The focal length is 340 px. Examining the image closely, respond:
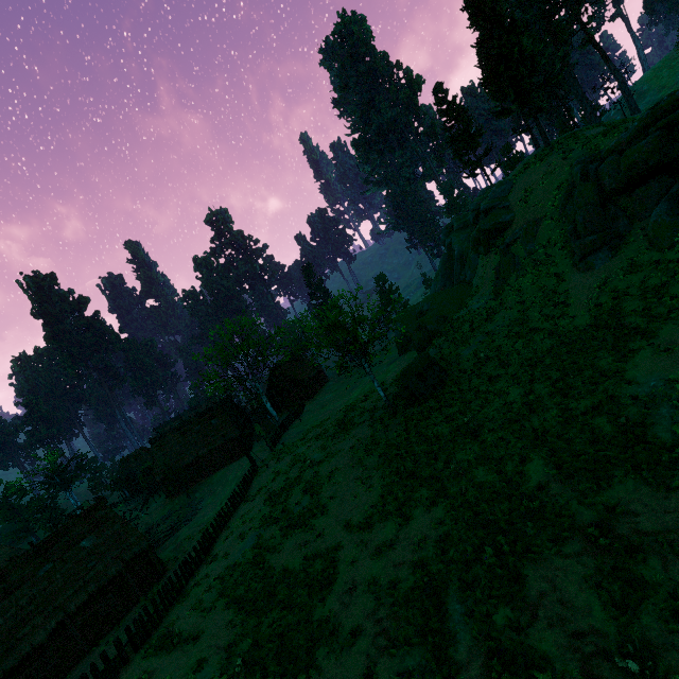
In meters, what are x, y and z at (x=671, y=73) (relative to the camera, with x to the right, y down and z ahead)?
(57.56, -46.14, 58.94)

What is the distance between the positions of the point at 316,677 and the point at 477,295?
3023 cm

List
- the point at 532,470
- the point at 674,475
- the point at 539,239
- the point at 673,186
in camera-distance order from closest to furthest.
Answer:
the point at 674,475, the point at 532,470, the point at 673,186, the point at 539,239

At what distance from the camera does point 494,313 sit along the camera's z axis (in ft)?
89.7

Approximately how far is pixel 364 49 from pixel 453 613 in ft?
322

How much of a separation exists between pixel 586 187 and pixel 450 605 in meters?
24.9

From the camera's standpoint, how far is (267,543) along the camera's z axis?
2102cm

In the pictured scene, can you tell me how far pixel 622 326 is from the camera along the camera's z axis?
52.8 feet

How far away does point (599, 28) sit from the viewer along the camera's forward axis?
75.8 meters

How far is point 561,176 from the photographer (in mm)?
24641

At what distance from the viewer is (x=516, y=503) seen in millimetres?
12555

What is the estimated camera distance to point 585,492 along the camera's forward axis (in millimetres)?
11320

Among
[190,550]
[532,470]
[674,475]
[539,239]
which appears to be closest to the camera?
[674,475]

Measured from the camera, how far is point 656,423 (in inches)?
456

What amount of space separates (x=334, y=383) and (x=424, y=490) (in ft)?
143

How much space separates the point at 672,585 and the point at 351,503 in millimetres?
14582

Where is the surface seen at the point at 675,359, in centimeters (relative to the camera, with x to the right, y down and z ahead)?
(1259, 74, 1273)

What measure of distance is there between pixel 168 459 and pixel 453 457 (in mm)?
38855

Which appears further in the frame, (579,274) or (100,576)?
(100,576)

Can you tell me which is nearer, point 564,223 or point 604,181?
point 604,181

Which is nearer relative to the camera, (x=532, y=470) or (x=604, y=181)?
(x=532, y=470)

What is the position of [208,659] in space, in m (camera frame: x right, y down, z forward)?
(-5.61, 13.68, 14.52)

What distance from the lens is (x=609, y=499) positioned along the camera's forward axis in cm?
1072
